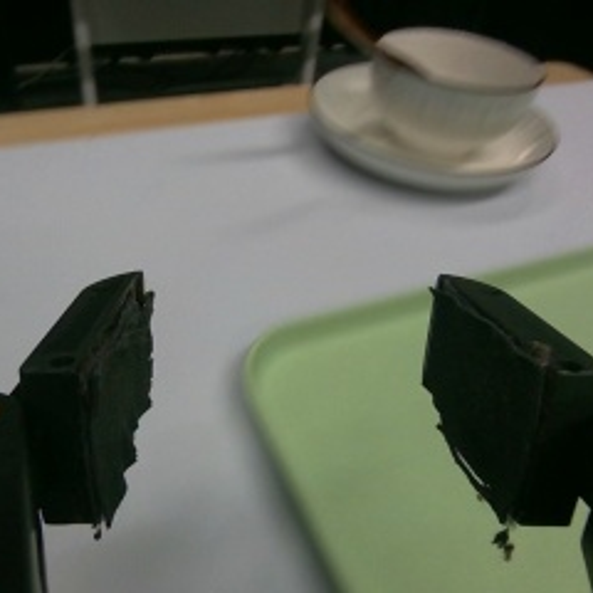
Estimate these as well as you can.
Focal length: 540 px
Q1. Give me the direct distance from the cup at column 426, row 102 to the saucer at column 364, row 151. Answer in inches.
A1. It's about 1.9 inches.

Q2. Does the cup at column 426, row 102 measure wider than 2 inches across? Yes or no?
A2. Yes.

